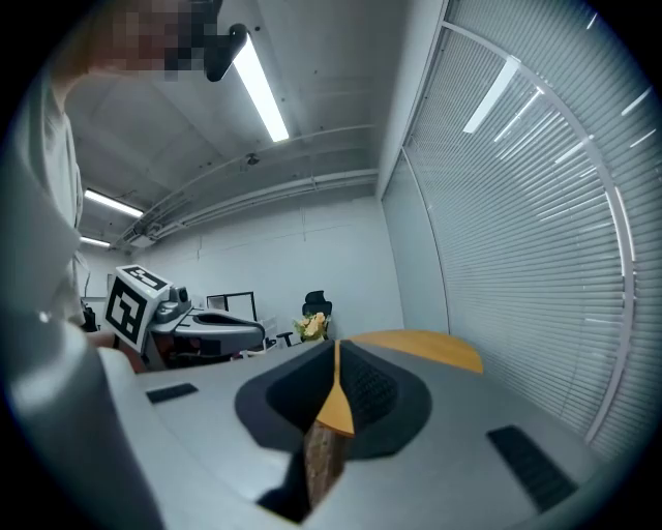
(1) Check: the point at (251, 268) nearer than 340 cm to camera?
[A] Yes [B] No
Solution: A
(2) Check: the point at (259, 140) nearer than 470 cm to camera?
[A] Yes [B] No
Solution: A
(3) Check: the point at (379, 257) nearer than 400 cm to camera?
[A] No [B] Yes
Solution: B
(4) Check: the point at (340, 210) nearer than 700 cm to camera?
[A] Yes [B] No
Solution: A
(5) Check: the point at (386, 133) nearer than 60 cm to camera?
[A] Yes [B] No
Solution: B
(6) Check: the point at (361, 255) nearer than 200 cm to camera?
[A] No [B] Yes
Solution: A
